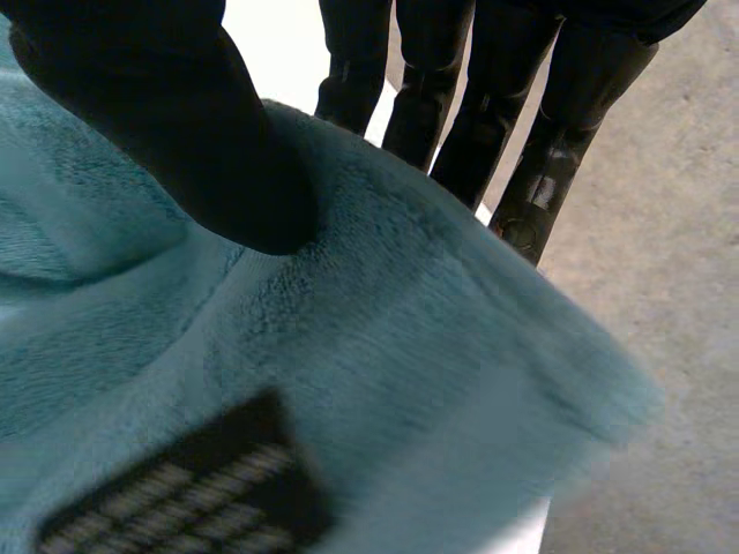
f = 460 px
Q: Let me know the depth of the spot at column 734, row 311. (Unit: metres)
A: 0.531 m or so.
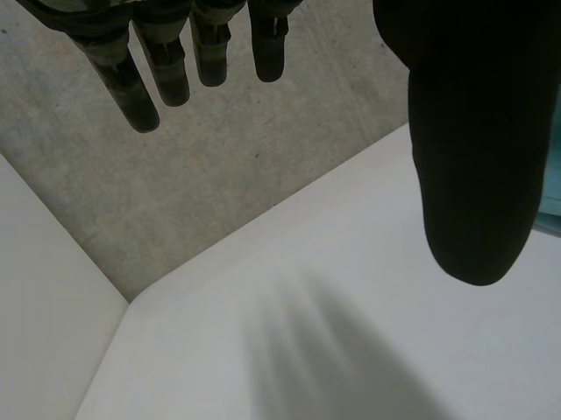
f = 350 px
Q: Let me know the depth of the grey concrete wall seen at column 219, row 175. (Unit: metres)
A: 0.639 m or so.
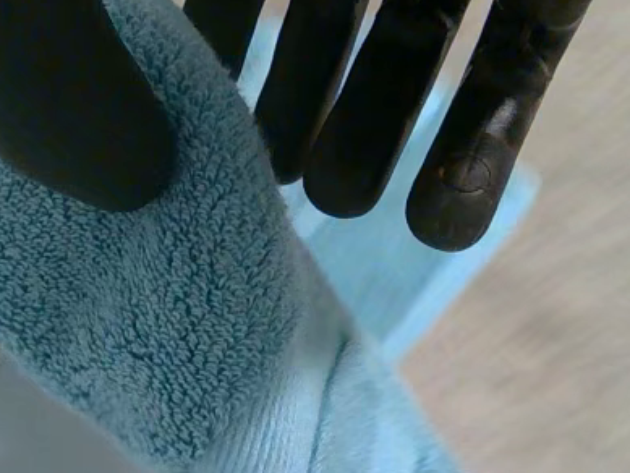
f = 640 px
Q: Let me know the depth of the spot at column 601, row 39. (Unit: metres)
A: 0.527 m or so.
